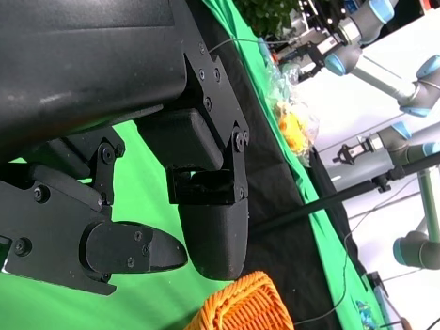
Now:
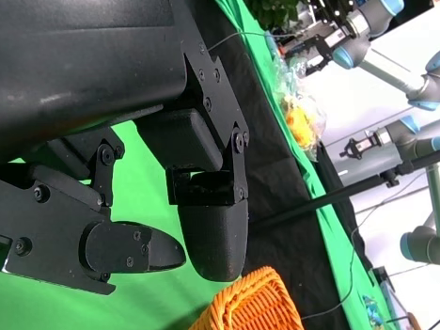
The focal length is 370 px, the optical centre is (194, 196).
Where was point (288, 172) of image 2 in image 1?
[281, 177]
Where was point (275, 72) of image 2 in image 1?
[268, 79]
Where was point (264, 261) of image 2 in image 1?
[257, 266]
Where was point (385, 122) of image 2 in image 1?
[377, 128]
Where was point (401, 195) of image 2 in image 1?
[394, 200]
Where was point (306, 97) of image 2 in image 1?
[299, 103]
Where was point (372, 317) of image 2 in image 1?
[366, 322]
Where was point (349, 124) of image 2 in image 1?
[341, 130]
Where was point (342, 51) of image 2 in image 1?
[334, 58]
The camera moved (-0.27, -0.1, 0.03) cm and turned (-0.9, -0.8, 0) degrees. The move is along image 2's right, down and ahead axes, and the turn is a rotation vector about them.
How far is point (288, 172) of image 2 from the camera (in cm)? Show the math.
Match in image 1: (281, 177)
Lens distortion: small
Without the rotation = (281, 177) rotated by (0.9, 0.8, 0) degrees = (287, 171)
Parallax in x = 287 - 288 = -1 px, too small to triangulate
Depth ≈ 85.3 cm
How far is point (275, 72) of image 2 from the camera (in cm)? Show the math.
Match in image 1: (268, 79)
Lens distortion: small
Without the rotation = (268, 79) rotated by (0.9, 0.8, 0) degrees = (274, 72)
Parallax in x = 274 - 275 = -1 px, too small to triangulate
Depth ≈ 93.4 cm
